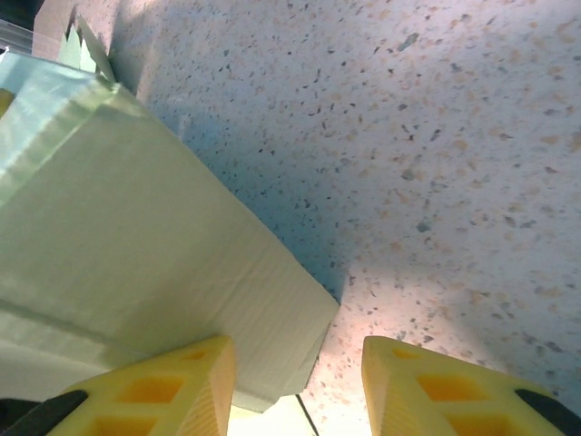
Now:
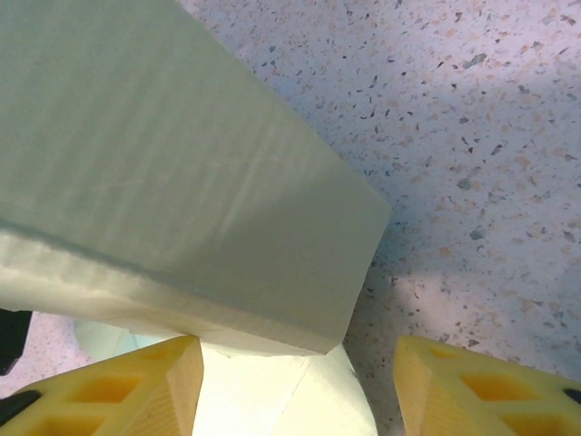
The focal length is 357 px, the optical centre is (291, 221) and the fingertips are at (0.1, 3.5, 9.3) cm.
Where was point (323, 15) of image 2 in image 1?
[267, 12]
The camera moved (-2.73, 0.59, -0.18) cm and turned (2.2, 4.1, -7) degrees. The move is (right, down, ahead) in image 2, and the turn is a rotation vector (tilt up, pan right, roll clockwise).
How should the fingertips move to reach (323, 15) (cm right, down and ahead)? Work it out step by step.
Same point in image 1: (267, 12)
Lens distortion: small
Corrected for the turn = (267, 12) rotated by (-2.2, -4.1, 7) degrees = (267, 26)
Disparity in x = 267 - 323 = -56 px
Pixels from centre = 267 - 291 = -24 px
Depth = (focal length * move right - pixels from centre * move ahead) / disparity = (357 * (-2.73) - (-24) * (-0.18)) / (-56) = (-974.61 - 4.32) / (-56) = -978.93 / (-56) = 17.5 cm
Right of the camera = (x - centre x) * depth / focal length = (323 - 291) * 17.5 / 357 = 1.6 cm
Down from the camera = (y - centre y) * depth / focal length = (15 - 221) * 17.5 / 357 = -10.1 cm
Offset = (right, down, depth) - fingertips = (1.6, -10.1, 17.5) - (0.1, 3.5, 9.3) = (1.5, -13.6, 8.2) cm
Between the fingers? no
